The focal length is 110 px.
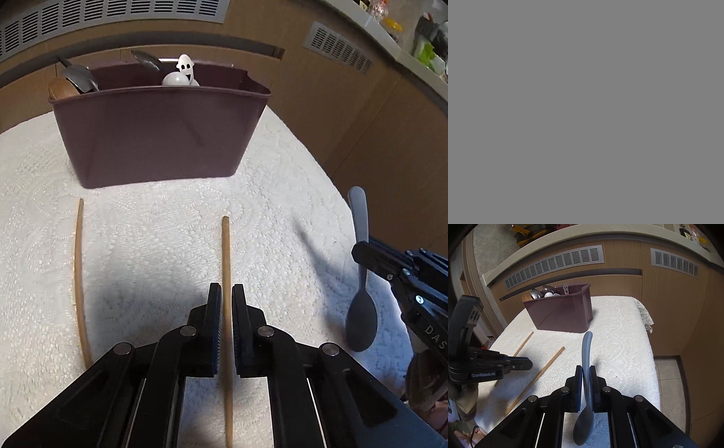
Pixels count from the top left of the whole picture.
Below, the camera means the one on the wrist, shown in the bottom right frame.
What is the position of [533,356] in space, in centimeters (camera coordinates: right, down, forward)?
(-12.8, 3.8, 23.6)

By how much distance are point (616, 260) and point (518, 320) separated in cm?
49.2

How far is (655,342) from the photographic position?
1.784ft

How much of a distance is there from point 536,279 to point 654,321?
24.65 inches

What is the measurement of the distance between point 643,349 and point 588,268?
14.42 inches

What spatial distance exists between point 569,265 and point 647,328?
1.442 ft

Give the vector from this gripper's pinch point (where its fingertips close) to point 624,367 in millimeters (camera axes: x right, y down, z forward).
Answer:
(69, 11, 50)

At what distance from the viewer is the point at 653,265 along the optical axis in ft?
0.89

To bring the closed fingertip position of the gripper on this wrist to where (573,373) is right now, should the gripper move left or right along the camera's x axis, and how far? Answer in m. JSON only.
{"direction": "left", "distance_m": 0.024}

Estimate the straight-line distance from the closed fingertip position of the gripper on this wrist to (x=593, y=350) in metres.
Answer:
0.10

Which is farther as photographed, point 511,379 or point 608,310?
point 608,310

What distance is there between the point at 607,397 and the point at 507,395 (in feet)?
0.73

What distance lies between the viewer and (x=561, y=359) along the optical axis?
21.8cm

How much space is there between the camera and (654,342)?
54.2 cm

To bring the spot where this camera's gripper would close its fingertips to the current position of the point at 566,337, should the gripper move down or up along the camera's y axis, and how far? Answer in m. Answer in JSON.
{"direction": "up", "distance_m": 0.046}

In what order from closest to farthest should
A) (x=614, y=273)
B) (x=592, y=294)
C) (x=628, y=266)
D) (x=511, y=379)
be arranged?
(x=511, y=379), (x=628, y=266), (x=614, y=273), (x=592, y=294)

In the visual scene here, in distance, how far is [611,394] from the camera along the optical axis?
0.220 ft

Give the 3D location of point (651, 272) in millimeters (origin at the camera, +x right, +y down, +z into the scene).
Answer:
(266, -275, 297)

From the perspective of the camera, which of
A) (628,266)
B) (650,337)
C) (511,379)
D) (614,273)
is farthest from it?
(650,337)

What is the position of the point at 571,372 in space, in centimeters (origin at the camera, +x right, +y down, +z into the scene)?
(-2.5, 5.9, 19.0)

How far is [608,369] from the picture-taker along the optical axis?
0.18 meters

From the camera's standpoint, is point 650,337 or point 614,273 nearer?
point 614,273

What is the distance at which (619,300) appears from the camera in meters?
0.37

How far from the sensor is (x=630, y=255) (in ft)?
0.91

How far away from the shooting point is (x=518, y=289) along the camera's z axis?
1.561 ft

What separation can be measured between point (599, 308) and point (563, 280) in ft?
0.76

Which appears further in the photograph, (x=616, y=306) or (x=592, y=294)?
(x=592, y=294)
